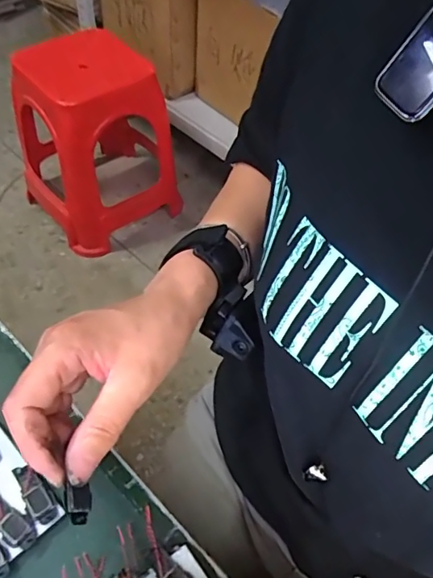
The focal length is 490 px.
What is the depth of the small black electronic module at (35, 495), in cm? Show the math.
Opposite edges: (26, 465), (48, 523)
Physical size ~ 3.8 cm
Size in pixels = sqrt((48 - 26)**2 + (523 - 465)**2) = 62 px
Depth = focal length * physical size / size in pixels = 490 * 3.8 / 62 = 30.0 cm
